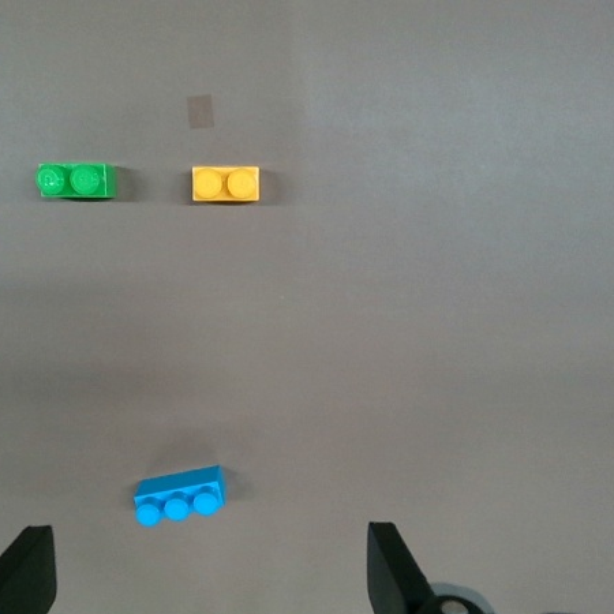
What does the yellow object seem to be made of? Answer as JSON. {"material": "plastic"}
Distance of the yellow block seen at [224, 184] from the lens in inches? 19.5
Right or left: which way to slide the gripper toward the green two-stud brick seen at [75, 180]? left
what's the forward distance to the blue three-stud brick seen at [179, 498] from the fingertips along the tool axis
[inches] 15.2
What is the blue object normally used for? It is a toy brick used for building things by snapping pieces together.
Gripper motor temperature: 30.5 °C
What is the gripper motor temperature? The gripper motor temperature is 30.5 °C.
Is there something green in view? Yes, there is something green in view.
